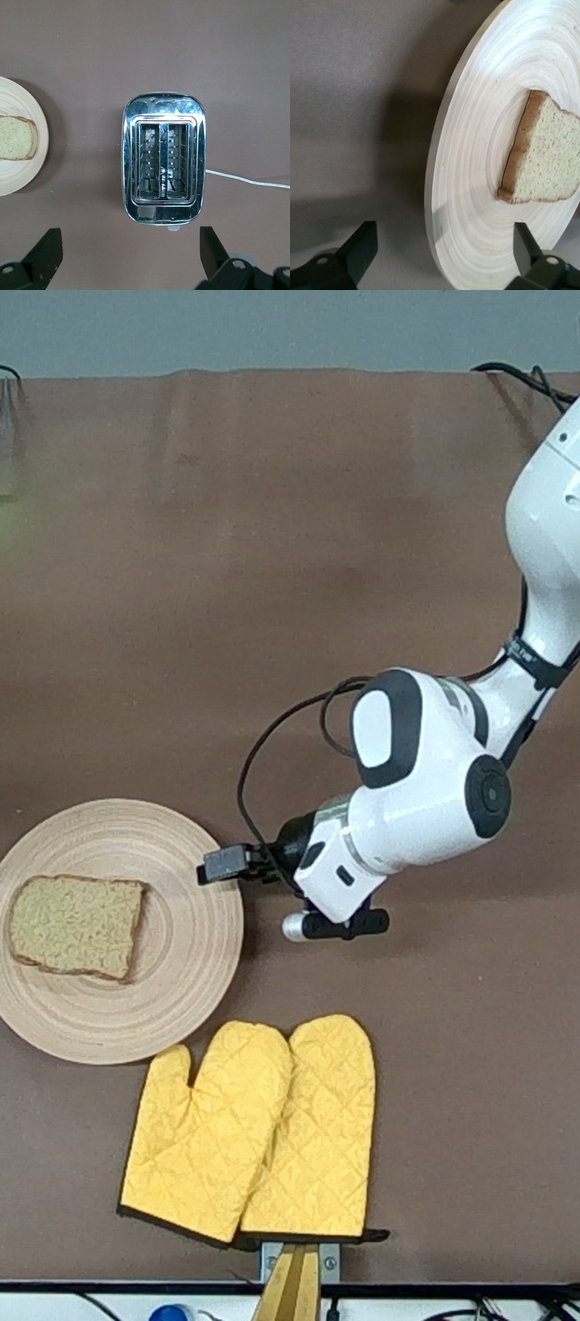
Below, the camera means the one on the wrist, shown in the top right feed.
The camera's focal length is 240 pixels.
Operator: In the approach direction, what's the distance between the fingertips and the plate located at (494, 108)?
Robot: 4.6cm.
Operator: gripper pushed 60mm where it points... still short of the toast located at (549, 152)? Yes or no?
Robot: Yes.
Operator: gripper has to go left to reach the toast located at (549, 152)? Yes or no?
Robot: No.
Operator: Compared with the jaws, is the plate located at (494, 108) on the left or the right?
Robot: Right.
